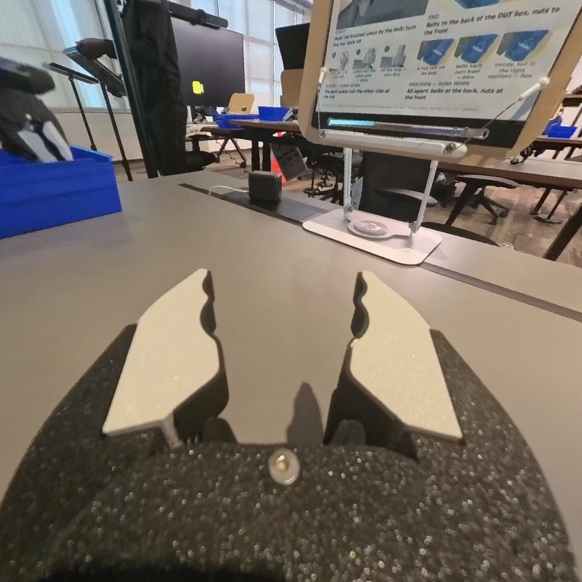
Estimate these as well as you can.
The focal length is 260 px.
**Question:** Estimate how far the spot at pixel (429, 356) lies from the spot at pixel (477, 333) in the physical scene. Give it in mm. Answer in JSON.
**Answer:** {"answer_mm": 257}

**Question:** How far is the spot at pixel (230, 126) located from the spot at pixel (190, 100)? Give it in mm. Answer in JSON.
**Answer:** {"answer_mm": 2259}

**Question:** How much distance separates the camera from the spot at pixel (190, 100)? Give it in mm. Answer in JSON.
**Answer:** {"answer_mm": 3805}

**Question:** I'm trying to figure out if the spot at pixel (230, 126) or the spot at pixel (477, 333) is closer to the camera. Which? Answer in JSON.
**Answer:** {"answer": "spot at pixel (477, 333)"}

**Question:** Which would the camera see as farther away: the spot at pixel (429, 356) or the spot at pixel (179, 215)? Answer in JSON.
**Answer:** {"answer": "spot at pixel (179, 215)"}

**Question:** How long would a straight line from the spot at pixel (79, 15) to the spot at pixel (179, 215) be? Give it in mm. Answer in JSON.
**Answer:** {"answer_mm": 5555}

